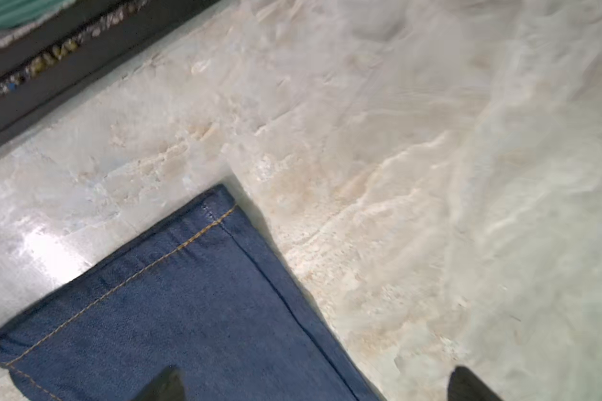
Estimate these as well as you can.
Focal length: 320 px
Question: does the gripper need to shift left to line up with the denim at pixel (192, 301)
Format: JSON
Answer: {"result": true}

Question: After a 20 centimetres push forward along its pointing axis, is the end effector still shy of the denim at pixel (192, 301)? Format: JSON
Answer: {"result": false}

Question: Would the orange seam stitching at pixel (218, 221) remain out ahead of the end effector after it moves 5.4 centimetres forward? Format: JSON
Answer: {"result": true}

